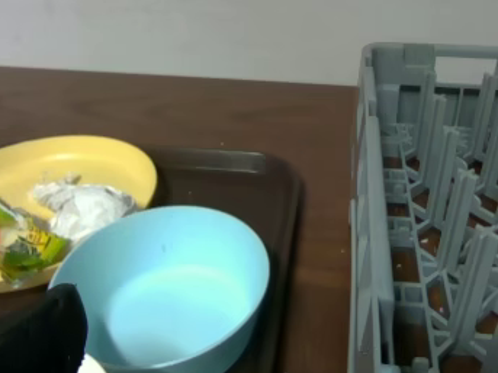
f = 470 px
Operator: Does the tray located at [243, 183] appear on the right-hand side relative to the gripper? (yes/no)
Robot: No.
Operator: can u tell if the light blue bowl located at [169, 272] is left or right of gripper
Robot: Left.
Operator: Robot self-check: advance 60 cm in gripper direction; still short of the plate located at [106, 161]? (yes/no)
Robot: No.
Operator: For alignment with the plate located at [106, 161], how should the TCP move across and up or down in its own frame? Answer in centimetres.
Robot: Left by 18.4 cm, down by 11.4 cm.
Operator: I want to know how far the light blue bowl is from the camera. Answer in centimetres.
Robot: 31.0 cm.
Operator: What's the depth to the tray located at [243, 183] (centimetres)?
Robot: 41.5 cm.
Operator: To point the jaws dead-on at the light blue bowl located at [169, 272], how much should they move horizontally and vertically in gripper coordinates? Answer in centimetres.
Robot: Left by 9.3 cm, down by 13.0 cm.
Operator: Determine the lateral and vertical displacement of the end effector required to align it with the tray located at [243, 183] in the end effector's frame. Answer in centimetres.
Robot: Left by 5.9 cm, down by 12.6 cm.
